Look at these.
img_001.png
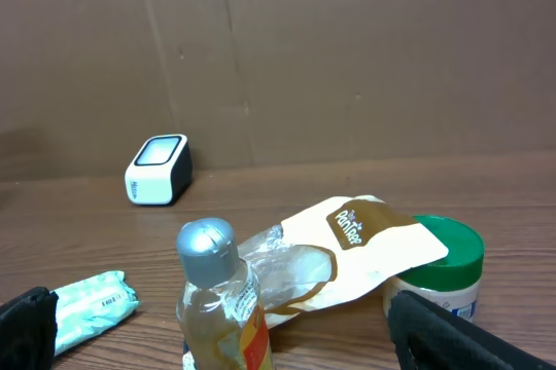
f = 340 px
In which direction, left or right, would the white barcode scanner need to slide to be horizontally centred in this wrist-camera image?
Right
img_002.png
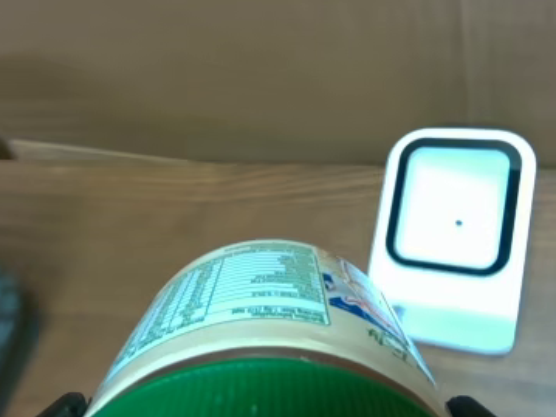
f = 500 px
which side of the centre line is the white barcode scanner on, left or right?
Right
